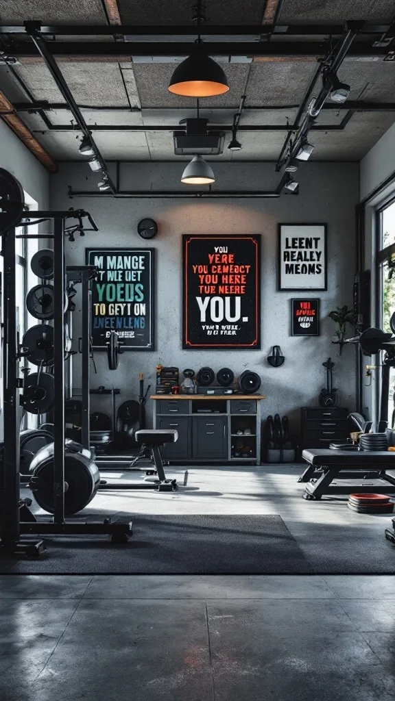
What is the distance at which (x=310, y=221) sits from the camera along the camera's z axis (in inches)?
370

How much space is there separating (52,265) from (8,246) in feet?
6.61

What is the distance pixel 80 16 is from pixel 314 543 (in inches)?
168

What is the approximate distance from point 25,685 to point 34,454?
4.42m

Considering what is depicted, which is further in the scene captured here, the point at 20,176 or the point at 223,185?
the point at 223,185

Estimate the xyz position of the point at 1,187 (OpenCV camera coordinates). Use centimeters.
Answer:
(-120, -100, 418)

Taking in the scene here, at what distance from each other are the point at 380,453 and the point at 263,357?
349cm

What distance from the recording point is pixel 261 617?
315 centimetres

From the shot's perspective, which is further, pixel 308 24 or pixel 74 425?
pixel 74 425

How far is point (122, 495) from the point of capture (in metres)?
6.41

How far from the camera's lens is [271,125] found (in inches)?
309

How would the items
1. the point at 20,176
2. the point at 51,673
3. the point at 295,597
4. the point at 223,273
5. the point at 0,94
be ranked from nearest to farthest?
the point at 51,673 → the point at 295,597 → the point at 0,94 → the point at 20,176 → the point at 223,273

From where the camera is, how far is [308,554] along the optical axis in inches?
168

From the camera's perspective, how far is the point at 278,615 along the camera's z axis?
10.4ft

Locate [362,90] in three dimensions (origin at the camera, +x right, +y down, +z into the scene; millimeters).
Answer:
(1633, -2577, 6770)

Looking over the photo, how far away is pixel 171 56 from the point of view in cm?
542

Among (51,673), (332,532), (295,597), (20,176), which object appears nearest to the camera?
(51,673)

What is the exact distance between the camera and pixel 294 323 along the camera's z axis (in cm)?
929

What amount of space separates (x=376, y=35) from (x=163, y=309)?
471cm

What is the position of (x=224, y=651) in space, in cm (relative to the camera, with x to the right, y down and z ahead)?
(11, 122, 276)

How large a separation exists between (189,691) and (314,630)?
786 millimetres

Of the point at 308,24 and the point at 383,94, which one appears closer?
the point at 308,24

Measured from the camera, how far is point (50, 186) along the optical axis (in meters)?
9.39
